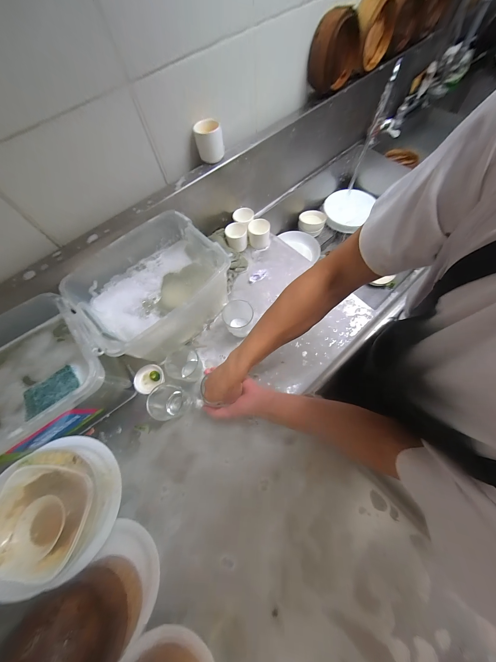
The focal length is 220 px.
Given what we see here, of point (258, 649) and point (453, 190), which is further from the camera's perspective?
point (258, 649)

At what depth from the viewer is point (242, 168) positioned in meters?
0.637

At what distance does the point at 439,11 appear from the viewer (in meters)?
0.781

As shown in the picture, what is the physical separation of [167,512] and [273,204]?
97.8 centimetres

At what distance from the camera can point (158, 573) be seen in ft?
1.319

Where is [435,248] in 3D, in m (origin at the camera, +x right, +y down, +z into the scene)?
(0.186, -0.082, 0.217)

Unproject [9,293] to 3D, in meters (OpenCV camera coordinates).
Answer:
(-0.511, -0.081, 0.470)

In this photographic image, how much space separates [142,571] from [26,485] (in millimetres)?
267

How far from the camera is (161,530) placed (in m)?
0.444

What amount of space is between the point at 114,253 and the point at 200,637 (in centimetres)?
78.5

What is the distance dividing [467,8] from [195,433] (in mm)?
1721

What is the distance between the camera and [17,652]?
31.2 cm

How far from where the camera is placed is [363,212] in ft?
3.355

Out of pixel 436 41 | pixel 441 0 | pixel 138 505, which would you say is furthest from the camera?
pixel 436 41

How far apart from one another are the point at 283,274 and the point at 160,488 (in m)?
0.645

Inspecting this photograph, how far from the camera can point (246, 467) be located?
0.496 m

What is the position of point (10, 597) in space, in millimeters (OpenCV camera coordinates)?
(-369, 413, 341)

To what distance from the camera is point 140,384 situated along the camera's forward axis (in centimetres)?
56.8

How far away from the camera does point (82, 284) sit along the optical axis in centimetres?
51.9

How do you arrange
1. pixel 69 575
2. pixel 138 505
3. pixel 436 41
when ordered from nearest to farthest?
pixel 69 575 < pixel 138 505 < pixel 436 41

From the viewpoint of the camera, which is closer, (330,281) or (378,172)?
(330,281)

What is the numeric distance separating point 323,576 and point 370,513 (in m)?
0.144

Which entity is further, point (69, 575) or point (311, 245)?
point (311, 245)
